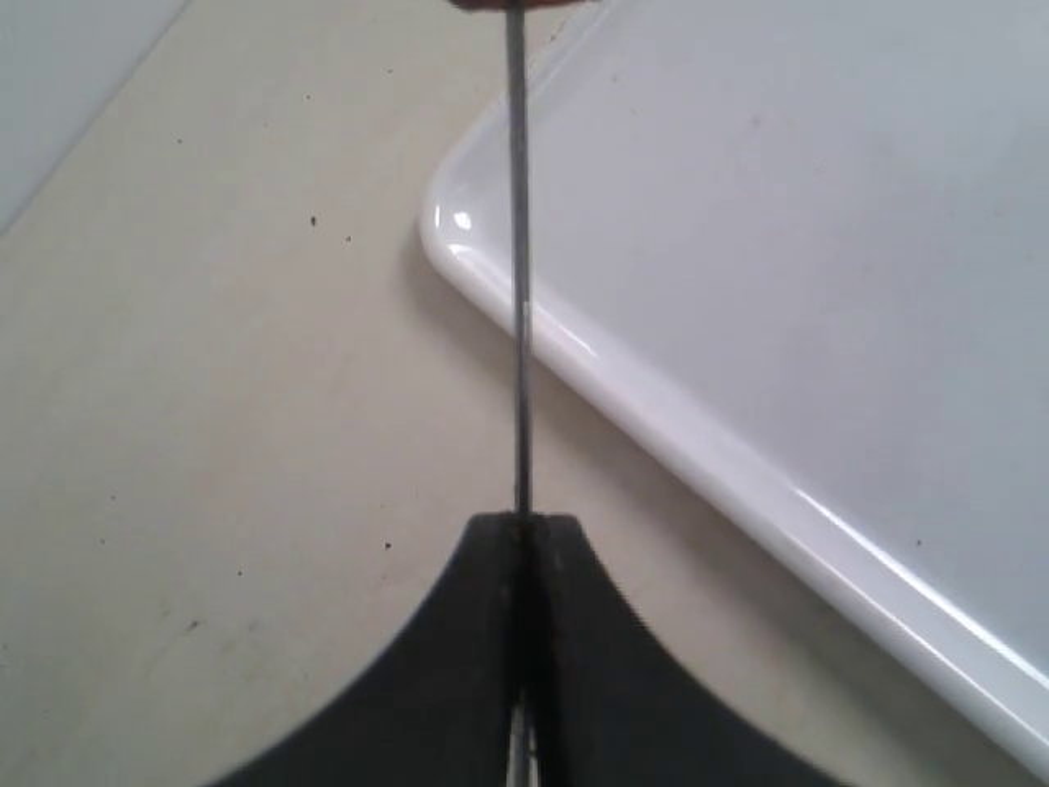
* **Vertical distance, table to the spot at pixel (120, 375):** 0 inches.
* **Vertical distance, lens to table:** 8 inches.
